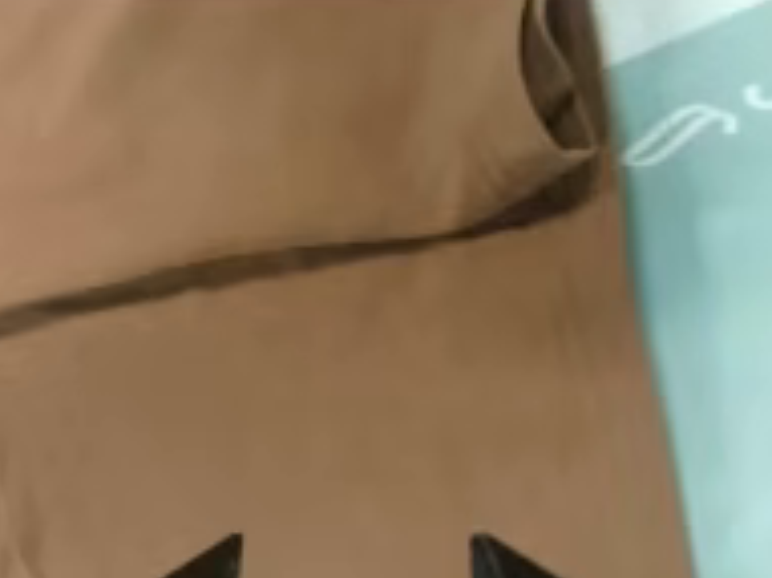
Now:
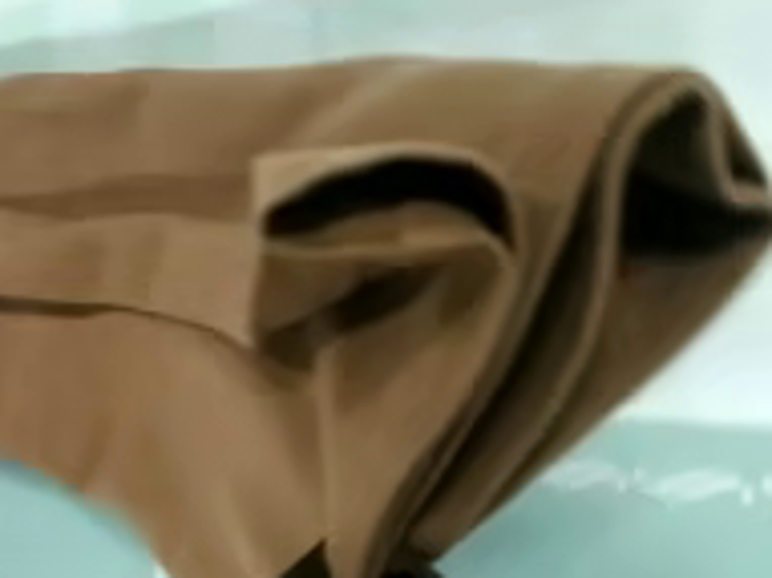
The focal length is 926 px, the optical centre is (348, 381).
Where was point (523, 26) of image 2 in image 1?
out of view
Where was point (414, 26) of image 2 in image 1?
out of view
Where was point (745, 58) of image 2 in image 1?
out of view
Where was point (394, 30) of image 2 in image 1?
out of view
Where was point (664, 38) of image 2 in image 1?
out of view
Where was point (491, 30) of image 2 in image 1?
out of view
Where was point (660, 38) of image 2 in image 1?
out of view
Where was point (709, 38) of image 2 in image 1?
out of view
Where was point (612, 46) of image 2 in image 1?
out of view
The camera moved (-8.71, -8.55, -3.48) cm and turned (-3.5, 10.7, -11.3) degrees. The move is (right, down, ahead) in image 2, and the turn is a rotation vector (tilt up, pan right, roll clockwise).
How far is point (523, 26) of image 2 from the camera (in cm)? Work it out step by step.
In image 1: out of view, so can't triangulate
Depth ≈ 27.0 cm
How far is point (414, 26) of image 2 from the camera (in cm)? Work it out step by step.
In image 1: out of view, so can't triangulate
Depth ≈ 28.9 cm
